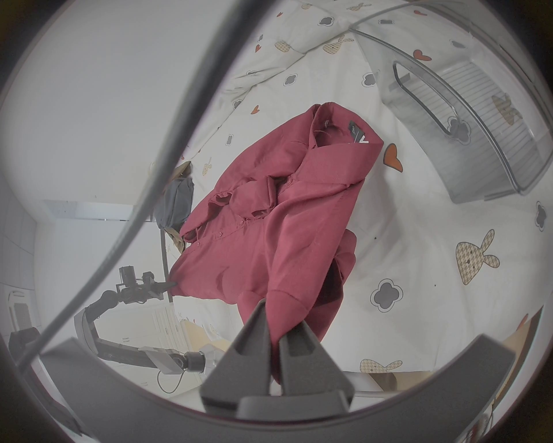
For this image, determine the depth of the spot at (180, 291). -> 42.5 centimeters
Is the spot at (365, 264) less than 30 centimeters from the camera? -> Yes
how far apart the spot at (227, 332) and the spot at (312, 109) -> 70.3 centimeters
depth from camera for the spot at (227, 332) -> 46.2 centimeters
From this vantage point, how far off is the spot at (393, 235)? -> 18.0 centimeters
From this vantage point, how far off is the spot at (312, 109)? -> 23.7 centimeters
